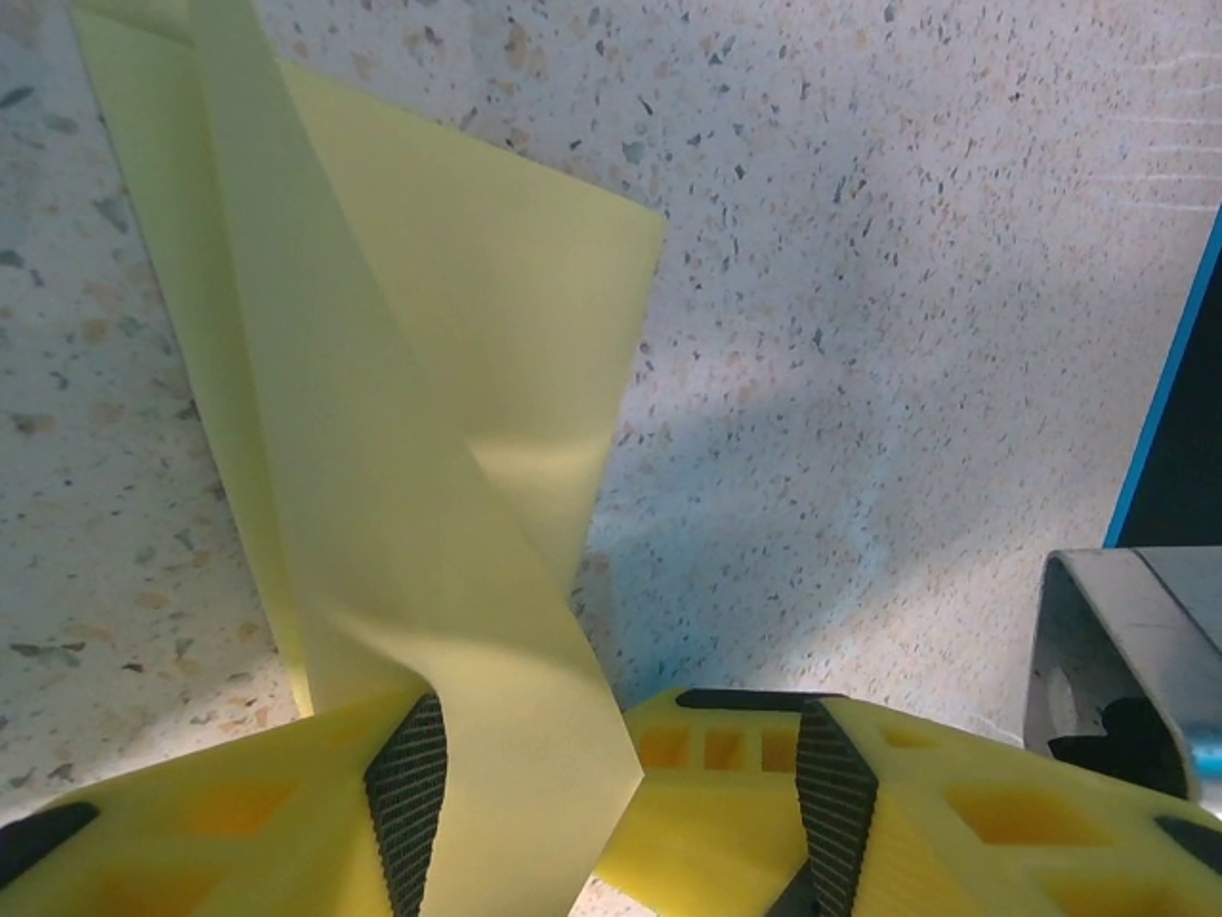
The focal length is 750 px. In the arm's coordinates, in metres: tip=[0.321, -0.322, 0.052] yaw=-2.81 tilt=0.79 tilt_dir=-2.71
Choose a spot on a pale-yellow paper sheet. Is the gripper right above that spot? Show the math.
Pale-yellow paper sheet: pixel (405, 304)
Going straight down, the gripper lands at: (502, 643)
Error right in the picture: about -0.001 m
Error up in the picture: about 0.048 m
Picture right, in the arm's axes = (cos(yaw), sin(yaw)) = (cos(-2.81), sin(-2.81)) = (-0.946, -0.326)
Picture up, in the arm's axes = (-sin(yaw), cos(yaw)) = (0.326, -0.946)
Move = error right * picture right + error up * picture up = -0.001 * (-0.946, -0.326) + 0.048 * (0.326, -0.946) = (0.017, -0.045) m
New position = tip + move = (0.321, -0.322) + (0.017, -0.045) = (0.338, -0.367) m
Distance to move = sqrt(0.017^2 + (-0.045)^2) = 0.048 m
Lined up (within 0.02 m)? 0.048 >= 0.02, so no
